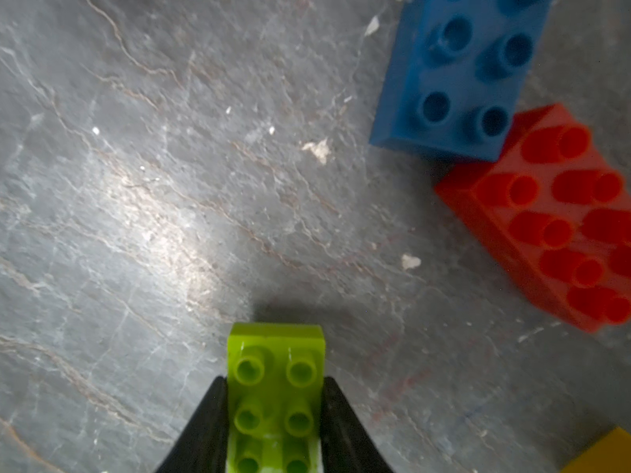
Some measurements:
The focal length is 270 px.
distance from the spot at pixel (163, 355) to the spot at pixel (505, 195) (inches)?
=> 4.9in or so.
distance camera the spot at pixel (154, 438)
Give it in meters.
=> Looks like 0.103m.
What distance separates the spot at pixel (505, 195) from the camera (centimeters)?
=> I'd say 8.0cm.
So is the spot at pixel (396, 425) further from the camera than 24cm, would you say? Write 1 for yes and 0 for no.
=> 0
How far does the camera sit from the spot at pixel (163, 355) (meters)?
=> I'd estimate 0.097m.
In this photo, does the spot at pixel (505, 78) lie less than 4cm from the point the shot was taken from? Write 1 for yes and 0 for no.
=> 0
